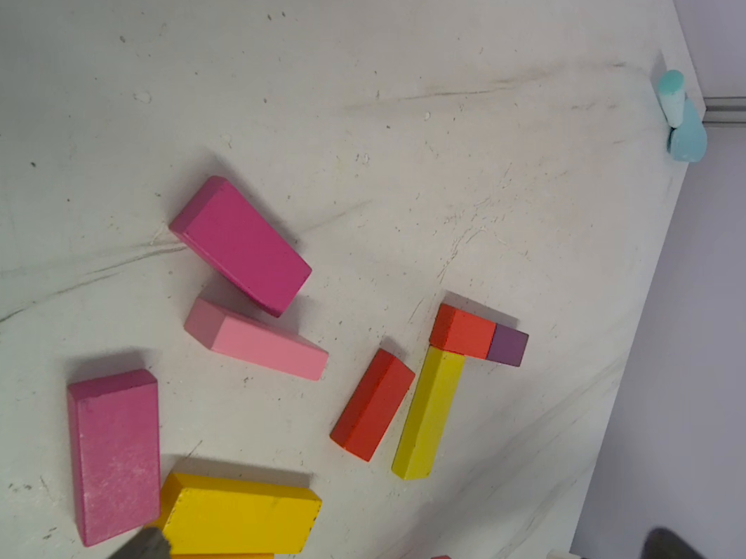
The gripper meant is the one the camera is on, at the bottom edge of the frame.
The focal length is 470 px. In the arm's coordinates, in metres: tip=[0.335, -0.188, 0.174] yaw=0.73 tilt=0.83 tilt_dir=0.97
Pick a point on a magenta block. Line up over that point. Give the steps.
Magenta block: pixel (110, 405)
Going straight down, the gripper lands at: (140, 338)
Offset right in the picture ≈ -0.018 m
Offset up in the picture ≈ -0.016 m
Picture right, in the arm's axes = (cos(yaw), sin(yaw)) = (cos(0.73), sin(0.73)) = (0.745, 0.667)
Picture up, in the arm's axes = (-sin(yaw), cos(yaw)) = (-0.667, 0.745)
Move = offset right × picture right + offset up × picture up = -0.018 × (0.745, 0.667) + (-0.016) × (-0.667, 0.745) = (-0.003, -0.024) m
Goal = tip + move = (0.335, -0.188) + (-0.003, -0.024) = (0.332, -0.212) m
Distance to move = √((-0.003)² + (-0.024)²) = 0.024 m
Already lined up (within 0.02 m)? 0.024 ≥ 0.02, so no
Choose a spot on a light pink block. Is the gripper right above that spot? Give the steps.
Light pink block: pixel (222, 329)
Going straight down, the gripper lands at: (140, 338)
Offset right in the picture ≈ 0.022 m
Offset up in the picture ≈ 0.005 m
Picture right, in the arm's axes = (cos(yaw), sin(yaw)) = (cos(0.73), sin(0.73)) = (0.745, 0.667)
Picture up, in the arm's axes = (-sin(yaw), cos(yaw)) = (-0.667, 0.745)
Move = offset right × picture right + offset up × picture up = 0.022 × (0.745, 0.667) + 0.005 × (-0.667, 0.745) = (0.013, 0.018) m
Goal = tip + move = (0.335, -0.188) + (0.013, 0.018) = (0.348, -0.170) m
Distance to move = √(0.013² + 0.018²) = 0.022 m
Lined up (within 0.02 m)? 0.022 ≥ 0.02, so no
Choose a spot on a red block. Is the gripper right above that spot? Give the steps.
Red block: pixel (373, 408)
Going straight down, the gripper lands at: (140, 338)
Offset right in the picture ≈ 0.115 m
Offset up in the picture ≈ -0.074 m
Picture right, in the arm's axes = (cos(yaw), sin(yaw)) = (cos(0.73), sin(0.73)) = (0.745, 0.667)
Picture up, in the arm's axes = (-sin(yaw), cos(yaw)) = (-0.667, 0.745)
Move = offset right × picture right + offset up × picture up = 0.115 × (0.745, 0.667) + (-0.074) × (-0.667, 0.745) = (0.135, 0.022) m
Goal = tip + move = (0.335, -0.188) + (0.135, 0.022) = (0.470, -0.166) m
Distance to move = √(0.135² + 0.022²) = 0.137 m
Lined up (within 0.02 m)? 0.137 ≥ 0.02, so no
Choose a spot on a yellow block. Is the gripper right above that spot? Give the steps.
Yellow block: pixel (443, 367)
Going straight down, the gripper lands at: (140, 338)
Offset right in the picture ≈ 0.182 m
Offset up in the picture ≈ -0.072 m
Picture right, in the arm's axes = (cos(yaw), sin(yaw)) = (cos(0.73), sin(0.73)) = (0.745, 0.667)
Picture up, in the arm's axes = (-sin(yaw), cos(yaw)) = (-0.667, 0.745)
Move = offset right × picture right + offset up × picture up = 0.182 × (0.745, 0.667) + (-0.072) × (-0.667, 0.745) = (0.184, 0.068) m
Goal = tip + move = (0.335, -0.188) + (0.184, 0.068) = (0.519, -0.120) m
Distance to move = √(0.184² + 0.068²) = 0.196 m
Lined up (within 0.02 m)? 0.196 ≥ 0.02, so no
